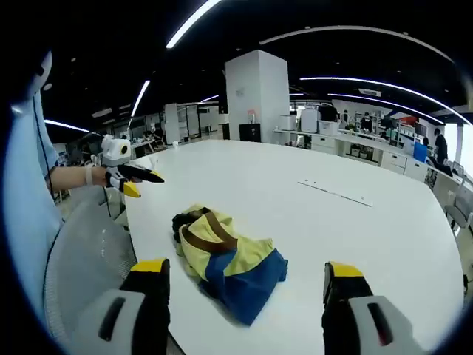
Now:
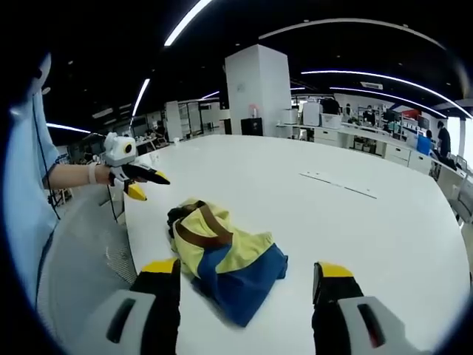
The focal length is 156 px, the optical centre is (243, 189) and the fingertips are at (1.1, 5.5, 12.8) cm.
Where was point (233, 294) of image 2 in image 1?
[238, 296]
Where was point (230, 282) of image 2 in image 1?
[235, 285]
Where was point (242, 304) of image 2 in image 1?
[246, 305]
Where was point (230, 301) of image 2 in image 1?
[236, 302]
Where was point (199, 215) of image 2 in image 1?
[205, 221]
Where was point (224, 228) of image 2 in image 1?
[229, 234]
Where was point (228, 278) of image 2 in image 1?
[233, 280]
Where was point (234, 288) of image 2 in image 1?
[239, 290]
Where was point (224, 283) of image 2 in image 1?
[230, 285]
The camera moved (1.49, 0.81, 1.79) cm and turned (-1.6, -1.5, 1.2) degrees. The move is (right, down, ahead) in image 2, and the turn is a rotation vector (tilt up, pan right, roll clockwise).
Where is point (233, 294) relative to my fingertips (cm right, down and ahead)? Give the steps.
In image 1: (238, 296)
Lens distortion: too large to triangulate
Estimated depth ≈ 16.8 cm
Right of the camera ≈ -1.4 cm
Down from the camera ≈ 13.6 cm
From the fingertips = (right, down, depth) − fingertips = (-1.4, 13.6, 16.8) − (1.1, 5.5, 12.8) = (-2.5, 8.1, 4.0) cm
Would closing now pinch that exact spot? no
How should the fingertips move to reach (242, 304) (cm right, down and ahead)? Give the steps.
In image 1: (246, 305)
Lens distortion: too large to triangulate
Estimated depth ≈ 15.8 cm
Right of the camera ≈ -0.2 cm
Down from the camera ≈ 14.5 cm
From the fingertips = (right, down, depth) − fingertips = (-0.2, 14.5, 15.8) − (1.1, 5.5, 12.8) = (-1.3, 9.0, 3.0) cm
Would closing now pinch that exact spot? no
